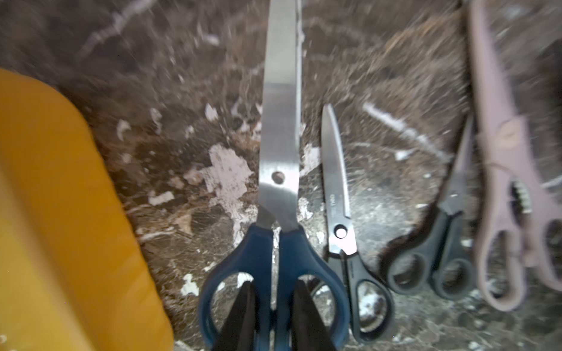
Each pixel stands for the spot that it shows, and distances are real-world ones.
(1) How far is pixel (240, 169) located from pixel (443, 187)? No need to be exact.
Solution: 6 inches
(2) Need depth of pixel (76, 21) from the camera. No need to be exact.
Solution: 5 inches
(3) Roughly how far is pixel (461, 277) from pixel (355, 65) in the actual scene? No need to be exact.
Solution: 7 inches
(4) How far off is pixel (240, 169) from whoever took this picture? No need to be exact.
Solution: 5 inches
(5) Kindly provide the distance between pixel (76, 21) and pixel (252, 325). No need to be exact.
Solution: 7 inches
(6) Does the camera see pixel (355, 65) at a greater distance than pixel (412, 284)?
Solution: no
(7) How far from the camera would you say pixel (443, 187) is? No need to be exact.
Solution: 6 inches
(8) which one closer to camera, pixel (252, 325) or pixel (461, 277)?
Solution: pixel (252, 325)
